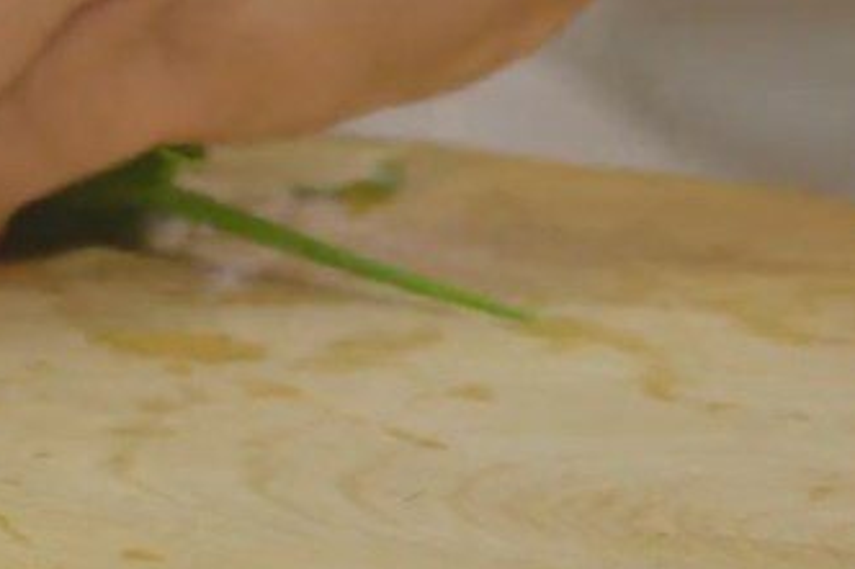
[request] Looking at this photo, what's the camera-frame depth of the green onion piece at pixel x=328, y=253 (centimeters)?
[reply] 86.5 cm.
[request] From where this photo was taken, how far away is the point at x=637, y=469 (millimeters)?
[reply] 806 mm.
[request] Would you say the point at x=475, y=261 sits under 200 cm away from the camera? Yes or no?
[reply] Yes.
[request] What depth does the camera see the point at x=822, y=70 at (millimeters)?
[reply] 980 mm.
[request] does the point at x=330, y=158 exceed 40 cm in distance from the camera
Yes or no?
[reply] Yes.
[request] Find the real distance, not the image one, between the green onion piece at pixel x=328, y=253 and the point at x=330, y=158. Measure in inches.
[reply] 2.1 in.
